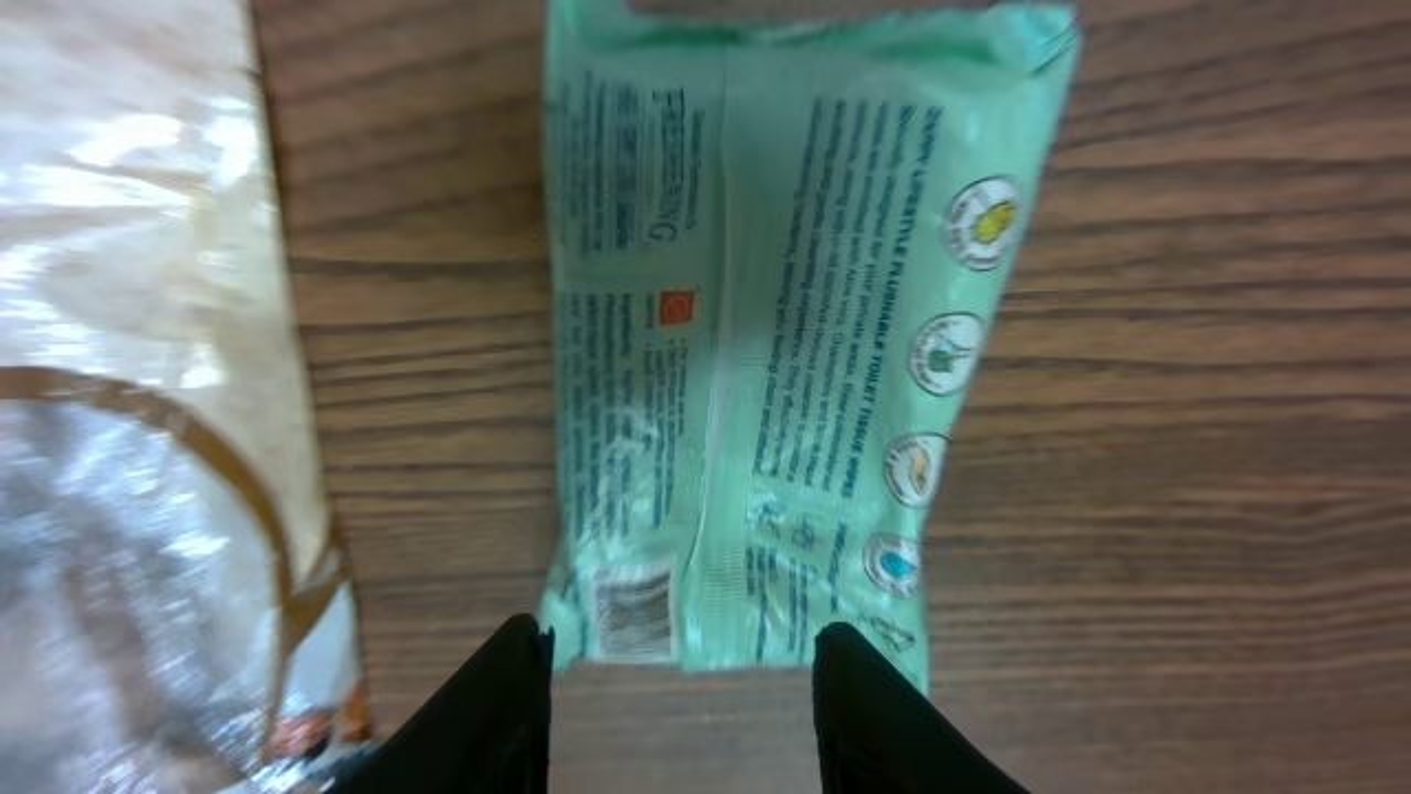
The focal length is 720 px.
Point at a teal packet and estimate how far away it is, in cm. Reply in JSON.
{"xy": [796, 164], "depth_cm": 9.8}
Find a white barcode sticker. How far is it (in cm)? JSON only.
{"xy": [633, 587], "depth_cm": 12.8}
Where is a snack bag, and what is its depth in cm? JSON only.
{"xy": [184, 691], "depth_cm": 14.1}
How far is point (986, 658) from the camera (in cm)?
15.8
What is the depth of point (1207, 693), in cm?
15.9
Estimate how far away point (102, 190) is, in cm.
11.3
